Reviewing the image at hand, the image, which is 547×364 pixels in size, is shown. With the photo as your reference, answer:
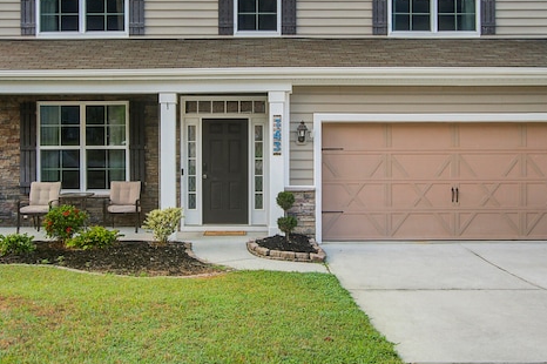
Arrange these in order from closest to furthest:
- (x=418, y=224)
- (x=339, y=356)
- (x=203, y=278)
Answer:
(x=339, y=356)
(x=203, y=278)
(x=418, y=224)

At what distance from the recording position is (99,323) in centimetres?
520

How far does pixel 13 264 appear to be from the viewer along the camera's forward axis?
26.2ft

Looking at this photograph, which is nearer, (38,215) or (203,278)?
(203,278)

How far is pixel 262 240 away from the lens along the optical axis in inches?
365

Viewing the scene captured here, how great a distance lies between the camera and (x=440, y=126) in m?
10.0

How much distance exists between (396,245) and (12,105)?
23.9 feet

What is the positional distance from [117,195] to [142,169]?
0.64 meters

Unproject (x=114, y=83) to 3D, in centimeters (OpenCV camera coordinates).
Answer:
(-255, -158, 955)

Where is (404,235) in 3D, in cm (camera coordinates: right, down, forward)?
(219, 88, 1017)

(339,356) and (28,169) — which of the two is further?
(28,169)

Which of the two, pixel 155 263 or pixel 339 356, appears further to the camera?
pixel 155 263

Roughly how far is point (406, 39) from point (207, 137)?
4.11 metres

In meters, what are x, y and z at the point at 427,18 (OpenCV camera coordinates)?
(2.90, -3.08, 11.11)

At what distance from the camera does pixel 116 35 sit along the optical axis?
11.0 m

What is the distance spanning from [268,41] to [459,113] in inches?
141

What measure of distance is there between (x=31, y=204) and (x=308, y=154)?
508cm

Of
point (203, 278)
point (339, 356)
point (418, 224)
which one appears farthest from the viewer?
point (418, 224)

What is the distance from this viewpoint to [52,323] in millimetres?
5166

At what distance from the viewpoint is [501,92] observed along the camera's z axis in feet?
32.4

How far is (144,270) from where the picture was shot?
7.78 meters

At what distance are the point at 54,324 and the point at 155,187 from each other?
249 inches

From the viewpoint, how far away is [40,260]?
8.35 meters
